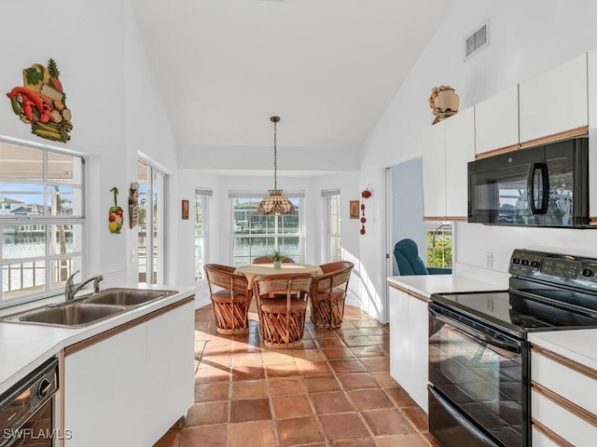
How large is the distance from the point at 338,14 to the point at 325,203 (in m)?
3.53

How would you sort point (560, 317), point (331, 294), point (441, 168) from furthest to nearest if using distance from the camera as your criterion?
point (331, 294) > point (441, 168) > point (560, 317)

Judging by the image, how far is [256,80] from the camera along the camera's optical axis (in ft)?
14.1

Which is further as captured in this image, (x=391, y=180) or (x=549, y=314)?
(x=391, y=180)

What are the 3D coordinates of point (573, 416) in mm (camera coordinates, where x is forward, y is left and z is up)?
(1345, -975, -687)

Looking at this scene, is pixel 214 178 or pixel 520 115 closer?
pixel 520 115

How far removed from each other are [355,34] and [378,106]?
1228 mm

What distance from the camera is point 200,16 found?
346 cm

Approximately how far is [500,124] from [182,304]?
2253 millimetres

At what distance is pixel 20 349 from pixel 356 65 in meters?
3.85

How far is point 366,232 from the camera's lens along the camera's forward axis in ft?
18.1

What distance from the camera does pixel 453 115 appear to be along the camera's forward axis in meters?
2.64

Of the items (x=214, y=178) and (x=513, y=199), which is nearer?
(x=513, y=199)

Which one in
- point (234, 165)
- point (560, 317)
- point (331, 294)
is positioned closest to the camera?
point (560, 317)

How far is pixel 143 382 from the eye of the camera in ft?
6.86

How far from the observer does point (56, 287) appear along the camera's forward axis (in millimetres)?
2584

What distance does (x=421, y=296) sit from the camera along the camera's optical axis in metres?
2.55

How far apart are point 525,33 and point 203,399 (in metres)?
3.42

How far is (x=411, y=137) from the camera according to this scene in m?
4.09

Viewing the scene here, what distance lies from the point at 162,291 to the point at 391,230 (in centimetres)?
322

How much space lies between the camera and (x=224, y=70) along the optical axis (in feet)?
13.5

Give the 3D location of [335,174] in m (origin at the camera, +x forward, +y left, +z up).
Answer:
(6.28, -0.61, 0.81)

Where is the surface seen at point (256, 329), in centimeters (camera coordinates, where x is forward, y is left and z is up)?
(475, 53, -133)
